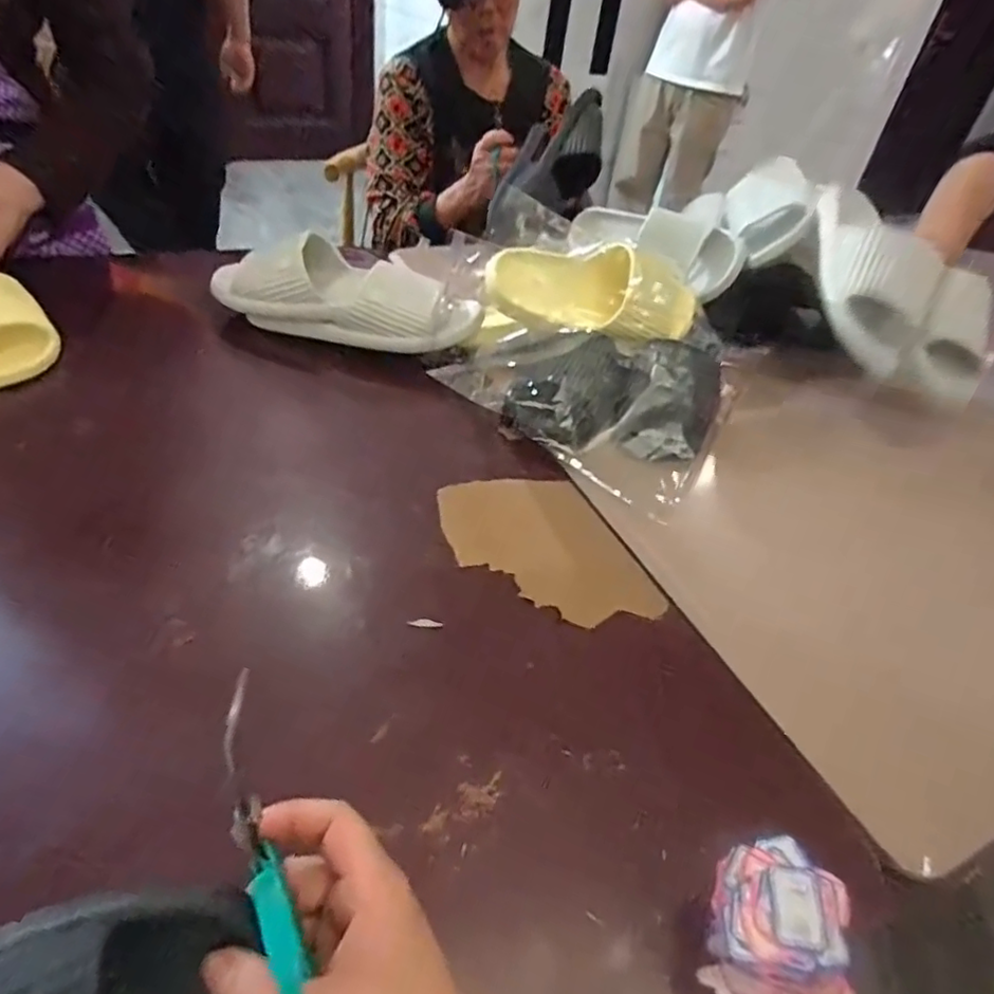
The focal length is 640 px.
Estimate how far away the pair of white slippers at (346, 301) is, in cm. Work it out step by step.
Opposite edges: (216, 270), (481, 323)
True size across the line of sight: about 30.6 cm
Apparent size = sqrt((481 - 216)^2 + (323 - 270)^2) = 270 px
Distance = focal length * true size / apparent size = 640 * 30.6 / 270 = 72.5 cm
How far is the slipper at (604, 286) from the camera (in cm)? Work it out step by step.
Opposite edges: (483, 282), (700, 307)
True size across the line of sight: about 24.4 cm
Apparent size = sqrt((700 - 483)^2 + (307 - 282)^2) = 218 px
Distance = focal length * true size / apparent size = 640 * 24.4 / 218 = 71.6 cm
